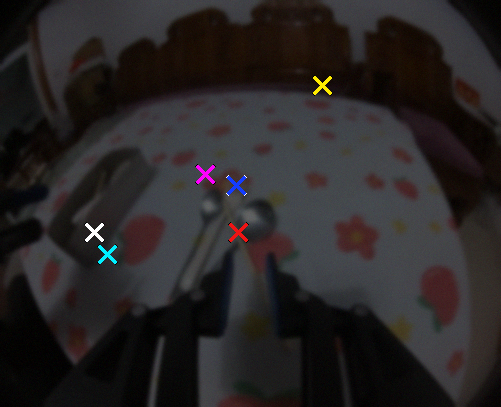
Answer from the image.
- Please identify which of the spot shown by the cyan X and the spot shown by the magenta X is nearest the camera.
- The spot shown by the cyan X is in front.
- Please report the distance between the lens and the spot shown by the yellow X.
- It's about 93.3cm away.
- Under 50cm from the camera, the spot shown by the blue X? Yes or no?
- Yes
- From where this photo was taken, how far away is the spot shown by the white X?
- It's roughly 19.5cm from the lens.
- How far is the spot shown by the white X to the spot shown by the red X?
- It comes to 19.6cm.
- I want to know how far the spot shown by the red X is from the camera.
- Close to 20.9cm.
